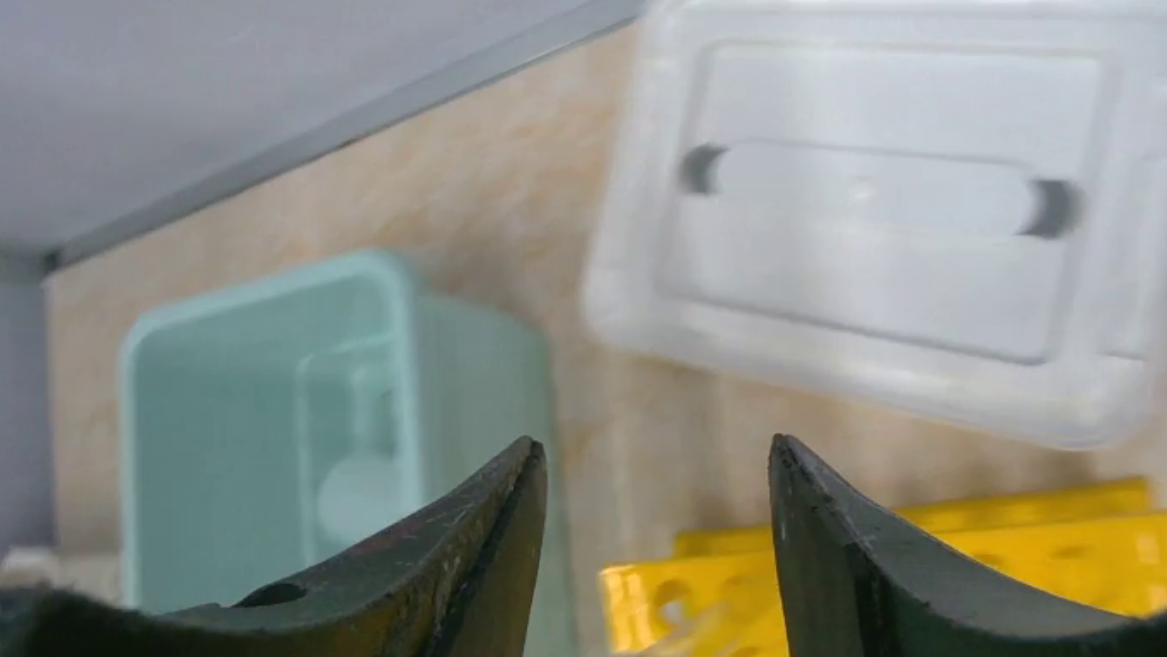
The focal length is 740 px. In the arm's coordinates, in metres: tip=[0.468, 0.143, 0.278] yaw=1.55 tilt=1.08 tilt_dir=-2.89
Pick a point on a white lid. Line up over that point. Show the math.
White lid: pixel (915, 139)
Where the gripper would land: (881, 455)
Gap right in the image ≈ 0.025 m
Gap up in the image ≈ 0.160 m
Image right, in the arm's axes = (cos(yaw), sin(yaw)) = (cos(1.55), sin(1.55)) = (0.021, 1.000)
Image up, in the arm's axes = (-sin(yaw), cos(yaw)) = (-1.000, 0.021)
Move = gap right × image right + gap up × image up = 0.025 × (0.021, 1.000) + 0.160 × (-1.000, 0.021) = (-0.159, 0.028) m
Target = tip + move = (0.468, 0.143) + (-0.159, 0.028) = (0.309, 0.171) m
Distance to move = √((-0.159)² + 0.028²) = 0.161 m
Lined up already (within 0.02 m)? 0.161 ≥ 0.02, so no
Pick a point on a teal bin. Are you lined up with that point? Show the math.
Teal bin: pixel (333, 386)
Where the gripper would land: (881, 455)
Gap right in the image ≈ -0.360 m
Gap up in the image ≈ 0.044 m
Image right, in the arm's axes = (cos(yaw), sin(yaw)) = (cos(1.55), sin(1.55)) = (0.021, 1.000)
Image up, in the arm's axes = (-sin(yaw), cos(yaw)) = (-1.000, 0.021)
Move = gap right × image right + gap up × image up = -0.360 × (0.021, 1.000) + 0.044 × (-1.000, 0.021) = (-0.052, -0.359) m
Target = tip + move = (0.468, 0.143) + (-0.052, -0.359) = (0.416, -0.216) m
Distance to move = √((-0.052)² + (-0.359)²) = 0.363 m
Lined up (within 0.02 m)? 0.363 ≥ 0.02, so no
